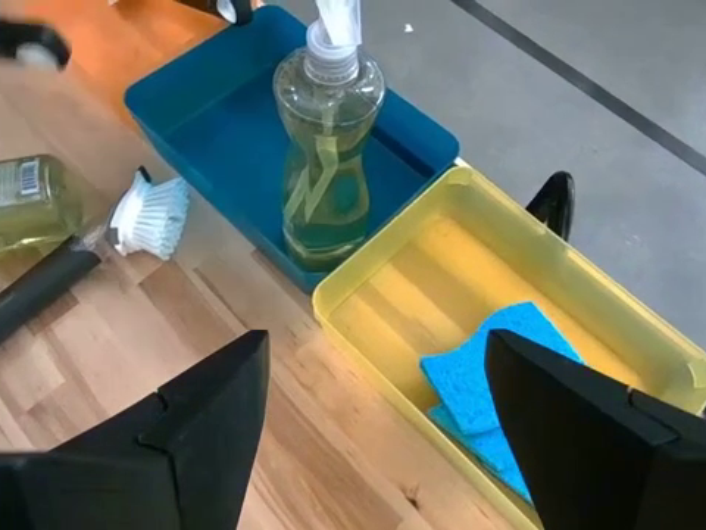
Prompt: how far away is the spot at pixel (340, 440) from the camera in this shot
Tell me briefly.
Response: Looks like 36.7 cm.

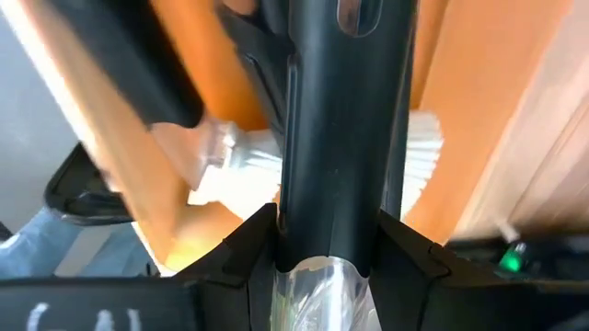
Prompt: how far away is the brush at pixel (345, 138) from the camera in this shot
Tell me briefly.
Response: Looks like 7.1 cm.

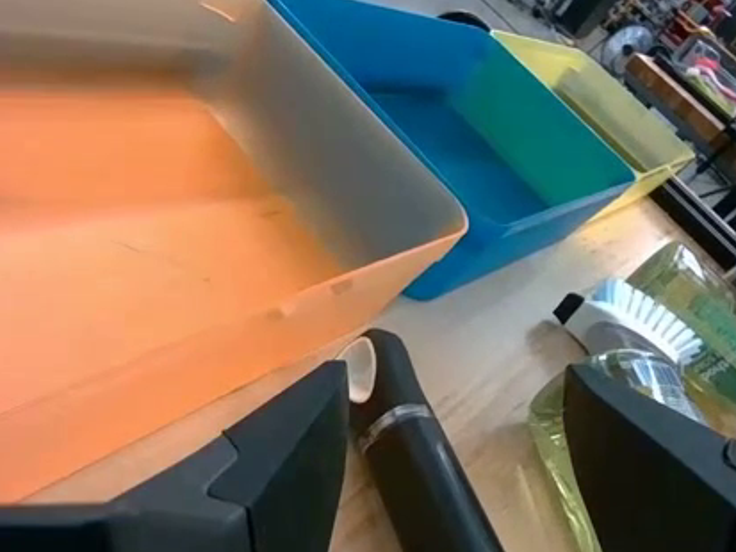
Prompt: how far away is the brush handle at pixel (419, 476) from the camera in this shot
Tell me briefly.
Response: Looks like 19.9 cm.

